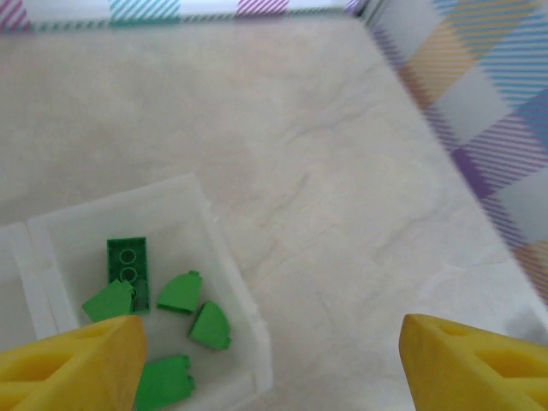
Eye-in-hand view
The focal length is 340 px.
Query: What's the difference between how far the point at (x=468, y=303) is and how far the point at (x=50, y=232) is from the camera? Roughly is fine.
Result: Roughly 0.18 meters.
Query: Give me the direct distance from the point at (x=96, y=62) to the point at (x=50, y=232). Roughly is fine.
Result: Roughly 0.24 meters.
Query: The point at (x=234, y=334) nearer to the lens than the point at (x=249, y=267)? Answer yes or no.
Result: Yes.
Query: am i right that the point at (x=488, y=105) is further from camera than the point at (x=93, y=97)
Answer yes or no.
Result: Yes.
Query: How far from the point at (x=93, y=97) is the point at (x=234, y=334)? Roughly is fine.
Result: Roughly 0.29 meters.
Query: For this image, determine the depth of the point at (x=96, y=62). Roughly is fine.
Result: Roughly 0.38 meters.
